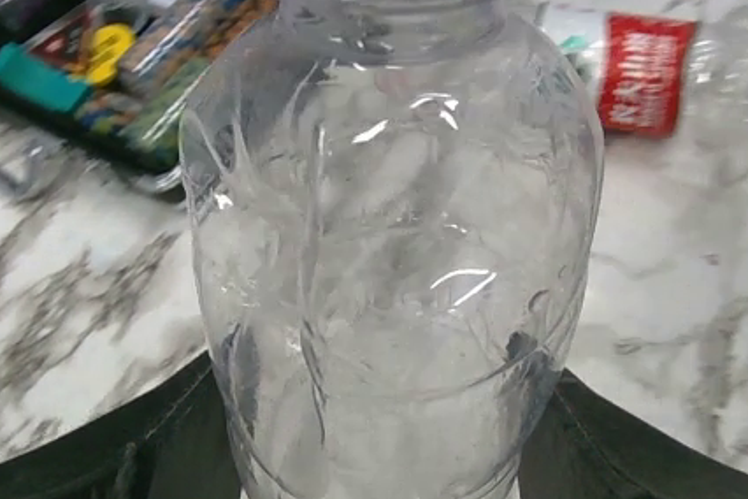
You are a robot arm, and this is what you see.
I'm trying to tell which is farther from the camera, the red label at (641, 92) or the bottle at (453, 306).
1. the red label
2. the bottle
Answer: 1.
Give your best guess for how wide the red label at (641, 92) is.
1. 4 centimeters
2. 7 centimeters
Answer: 1.
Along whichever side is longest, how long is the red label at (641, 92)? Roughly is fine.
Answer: 6 centimeters
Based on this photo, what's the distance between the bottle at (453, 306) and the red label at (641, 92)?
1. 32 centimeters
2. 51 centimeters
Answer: 1.
